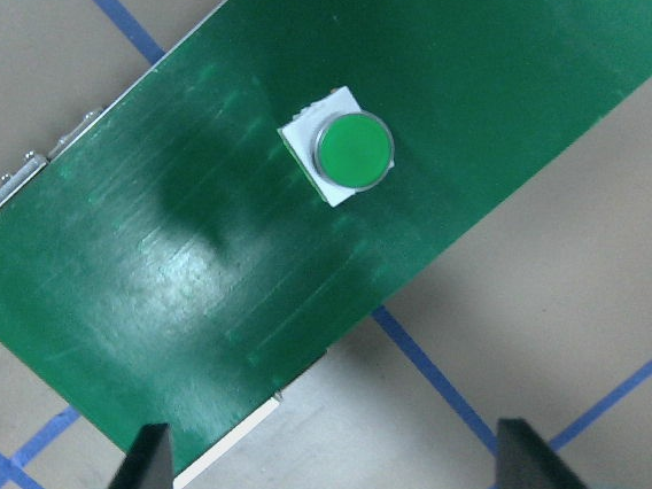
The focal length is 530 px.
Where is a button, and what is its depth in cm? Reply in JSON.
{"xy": [344, 154], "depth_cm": 21.8}
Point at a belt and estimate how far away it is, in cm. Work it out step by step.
Position in the image: (206, 253)
Endpoints: (201, 23), (420, 270)
Size in pixels = √((420 − 201)² + (270 − 23)²) = 330 px
True size ≈ 14.7 cm
Depth = focal length × true size ÷ size in pixels = 530 × 14.7 ÷ 330 = 23.6 cm
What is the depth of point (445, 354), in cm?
34.3
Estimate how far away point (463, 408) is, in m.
0.35
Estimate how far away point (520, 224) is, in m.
0.33
